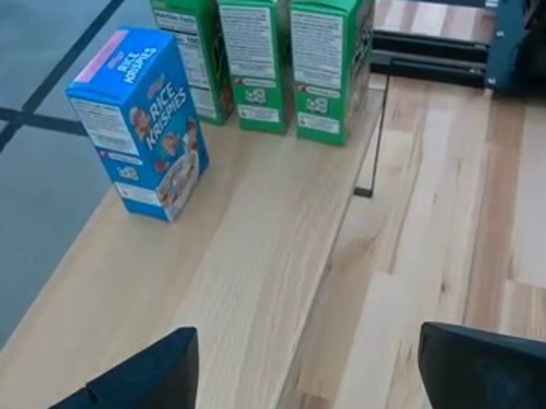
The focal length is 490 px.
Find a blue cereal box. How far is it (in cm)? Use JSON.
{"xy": [128, 93], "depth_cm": 29.4}
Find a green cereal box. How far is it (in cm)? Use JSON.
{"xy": [185, 15], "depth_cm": 35.8}
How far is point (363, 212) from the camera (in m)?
0.562
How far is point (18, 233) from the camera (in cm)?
168.2
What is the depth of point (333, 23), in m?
0.326
